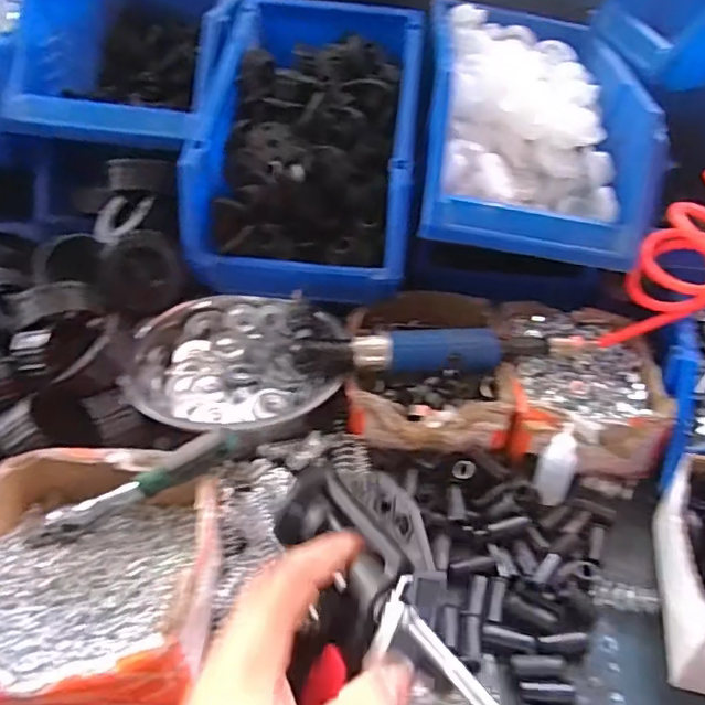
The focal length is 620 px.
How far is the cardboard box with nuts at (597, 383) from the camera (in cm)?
57.3
